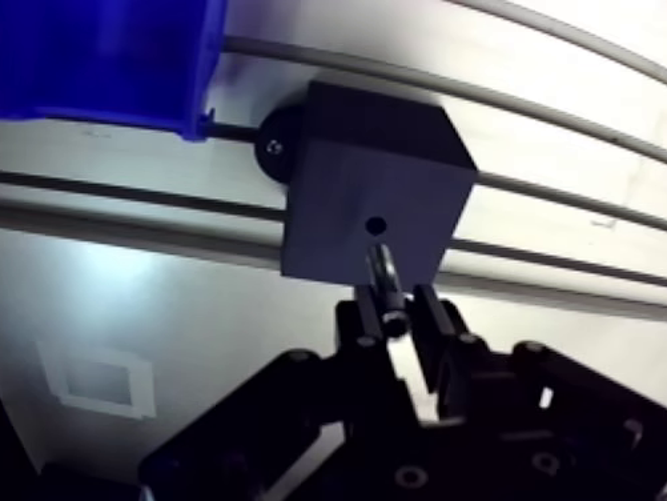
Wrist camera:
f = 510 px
Operator: I need the actual distance from pixel (513, 229) to pixel (440, 88), not the on-screen one. Reply in plain English.
Robot: 10.9 centimeters or so.
Operator: I need the actual distance from pixel (189, 244) to pixel (145, 359), not the on-screen one. Reply in plain English.
Robot: 11.8 centimeters or so.
Operator: I need the actual distance from pixel (384, 265) to pixel (497, 52), not the on-screen one. Reply in plain English.
Robot: 14.1 centimeters or so.
Operator: quick q: pixel (384, 265) farther from cam than pixel (189, 244)? Answer yes or no.
Robot: No.
Operator: What's the camera depth reading for pixel (440, 88)? Reply in plain English.
Robot: It's about 26.5 centimeters away.
